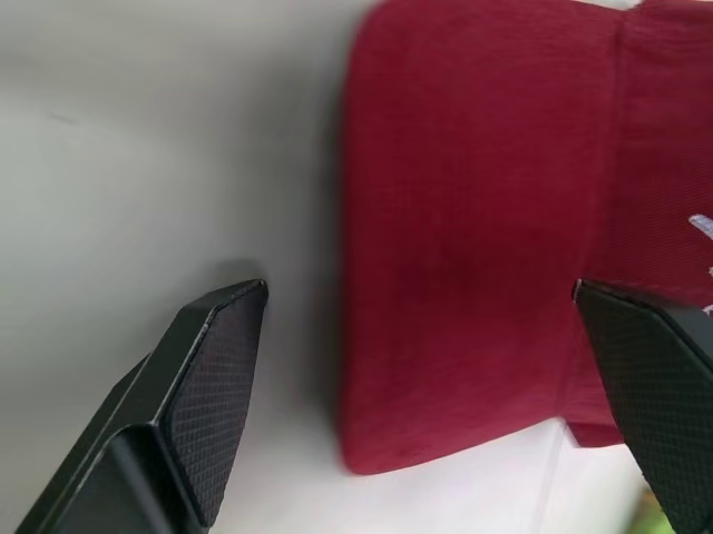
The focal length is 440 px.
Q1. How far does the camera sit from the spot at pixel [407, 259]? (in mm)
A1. About 102 mm from the camera.

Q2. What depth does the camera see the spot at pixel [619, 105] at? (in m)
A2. Depth: 0.126 m.

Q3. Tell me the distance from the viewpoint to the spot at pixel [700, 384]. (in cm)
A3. Its depth is about 6.2 cm.

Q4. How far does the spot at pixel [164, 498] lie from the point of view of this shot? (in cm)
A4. Roughly 6.0 cm from the viewpoint.

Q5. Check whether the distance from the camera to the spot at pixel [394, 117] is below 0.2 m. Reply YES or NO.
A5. YES

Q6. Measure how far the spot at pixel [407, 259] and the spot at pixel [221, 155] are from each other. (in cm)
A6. The distance is about 4.7 cm.

